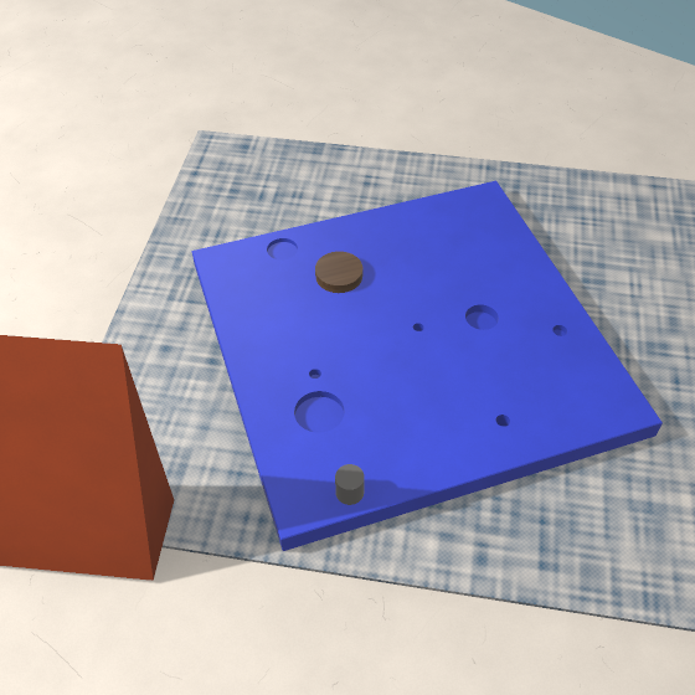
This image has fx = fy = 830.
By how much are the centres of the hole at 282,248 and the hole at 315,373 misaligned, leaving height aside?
0.10 m.
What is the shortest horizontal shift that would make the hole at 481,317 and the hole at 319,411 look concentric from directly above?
0.11 m.
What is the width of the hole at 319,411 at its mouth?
0.03 m.
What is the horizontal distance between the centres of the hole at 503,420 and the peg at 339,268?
0.13 m.
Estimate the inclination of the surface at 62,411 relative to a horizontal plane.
71 deg.
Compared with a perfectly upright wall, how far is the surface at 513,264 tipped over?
90 deg.
